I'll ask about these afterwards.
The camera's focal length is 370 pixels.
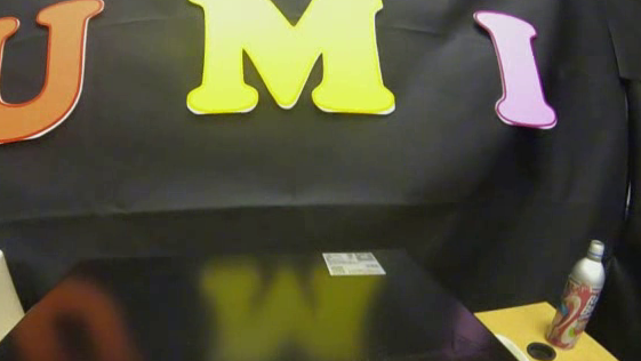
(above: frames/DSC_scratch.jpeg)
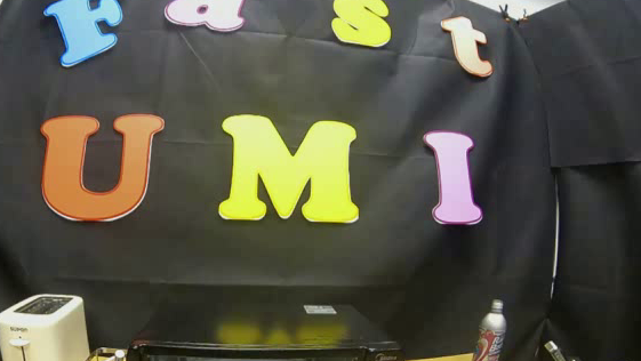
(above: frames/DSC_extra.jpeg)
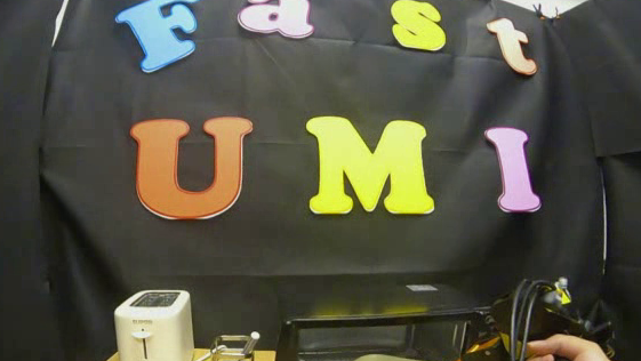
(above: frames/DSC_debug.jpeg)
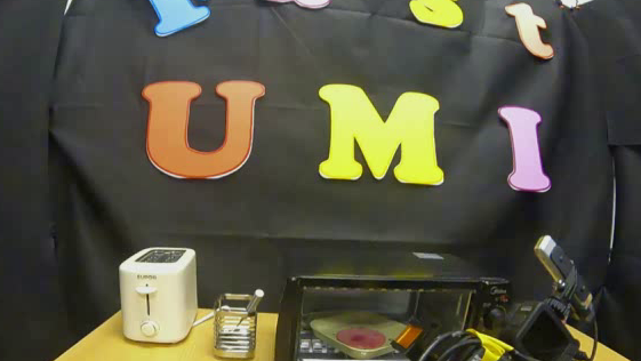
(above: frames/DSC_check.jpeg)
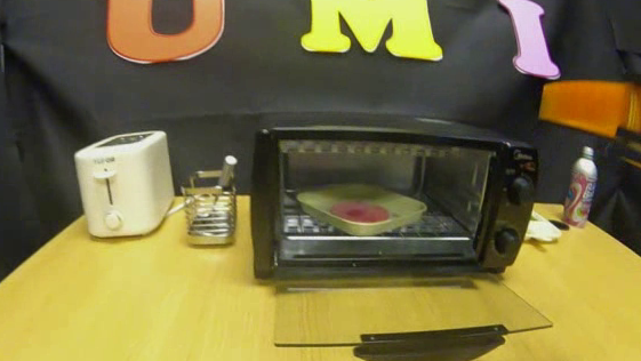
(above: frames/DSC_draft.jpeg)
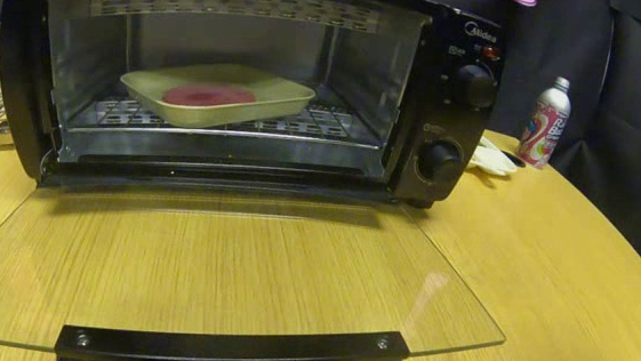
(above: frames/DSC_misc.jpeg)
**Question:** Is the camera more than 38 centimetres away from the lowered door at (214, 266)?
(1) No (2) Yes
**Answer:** (1) No

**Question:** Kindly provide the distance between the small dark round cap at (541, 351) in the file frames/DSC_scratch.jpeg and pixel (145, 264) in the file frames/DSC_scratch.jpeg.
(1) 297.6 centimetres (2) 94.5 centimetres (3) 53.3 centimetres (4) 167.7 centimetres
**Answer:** (3) 53.3 centimetres

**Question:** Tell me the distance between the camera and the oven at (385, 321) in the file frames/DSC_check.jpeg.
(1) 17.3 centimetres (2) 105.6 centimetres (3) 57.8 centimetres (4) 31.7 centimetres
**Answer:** (3) 57.8 centimetres

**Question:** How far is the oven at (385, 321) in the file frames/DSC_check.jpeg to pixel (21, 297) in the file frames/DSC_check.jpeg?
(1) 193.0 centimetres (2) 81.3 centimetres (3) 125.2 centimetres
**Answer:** (2) 81.3 centimetres

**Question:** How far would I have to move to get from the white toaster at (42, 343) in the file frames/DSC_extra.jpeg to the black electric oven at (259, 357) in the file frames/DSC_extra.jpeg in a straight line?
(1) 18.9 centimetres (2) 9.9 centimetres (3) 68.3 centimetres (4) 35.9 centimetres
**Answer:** (4) 35.9 centimetres

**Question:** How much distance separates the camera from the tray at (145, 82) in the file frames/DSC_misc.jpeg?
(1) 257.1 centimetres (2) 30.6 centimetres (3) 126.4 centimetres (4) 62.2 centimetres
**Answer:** (2) 30.6 centimetres

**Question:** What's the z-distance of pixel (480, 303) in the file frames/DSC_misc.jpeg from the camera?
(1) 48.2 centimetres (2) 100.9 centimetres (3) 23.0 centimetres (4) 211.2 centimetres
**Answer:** (3) 23.0 centimetres

